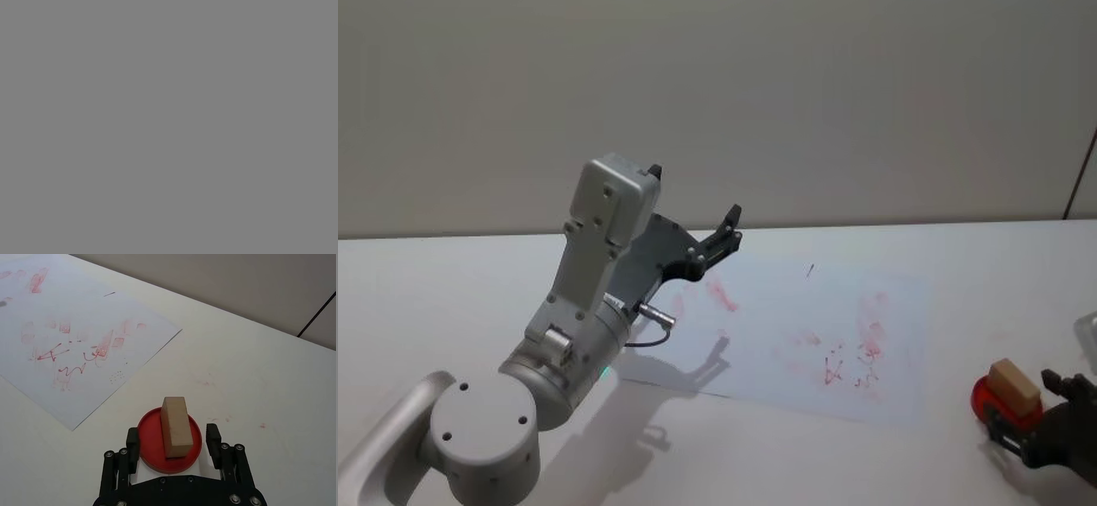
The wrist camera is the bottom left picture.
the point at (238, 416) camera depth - 25 centimetres
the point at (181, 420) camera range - 19 centimetres
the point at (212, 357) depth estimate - 30 centimetres
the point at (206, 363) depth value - 29 centimetres
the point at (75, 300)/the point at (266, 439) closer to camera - the point at (266, 439)
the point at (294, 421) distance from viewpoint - 26 centimetres
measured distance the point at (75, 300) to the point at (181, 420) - 26 centimetres
